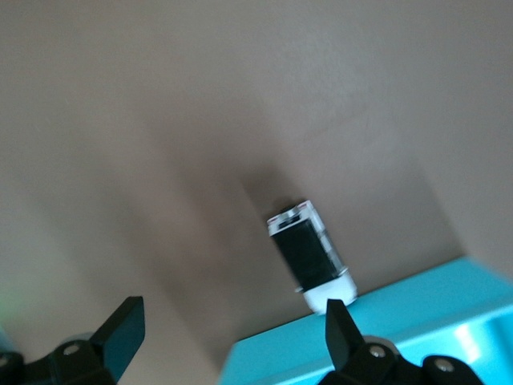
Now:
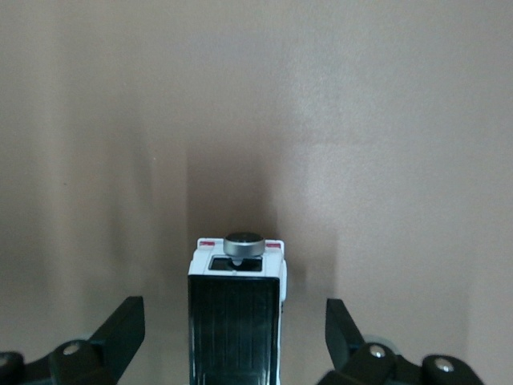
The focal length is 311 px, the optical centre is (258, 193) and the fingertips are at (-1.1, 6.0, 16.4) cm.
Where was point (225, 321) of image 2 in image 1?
[296, 247]
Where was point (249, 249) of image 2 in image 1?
[291, 213]
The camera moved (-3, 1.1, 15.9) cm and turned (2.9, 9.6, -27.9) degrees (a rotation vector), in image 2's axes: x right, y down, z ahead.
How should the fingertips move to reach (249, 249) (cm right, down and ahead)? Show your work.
In image 1: (291, 213)
Lens distortion: small
With the camera's turn undone = (291, 213) rotated by (-2.9, -9.6, 27.9) degrees = (224, 229)
Parallax in x = 224 - 249 = -25 px
Pixels from centre = 224 - 258 = -34 px
Depth = (focal length · move right - pixels from centre · move ahead) / parallax = (311 · (-3) - (-34) · 15.9) / (-25) = (-933 - (-540.6)) / (-25) = -392.4 / (-25) = 15.7 cm
Right of the camera = (x - centre x) · depth / focal length = (249 - 258) · 15.7 / 311 = -0.5 cm
Down from the camera = (y - centre y) · depth / focal length = (249 - 193) · 15.7 / 311 = 2.8 cm
Offset = (right, down, depth) - fingertips = (-0.5, 2.8, 15.7) - (-1.1, 6.0, 16.4) = (0.6, -3.2, -0.7) cm
Between the fingers? no
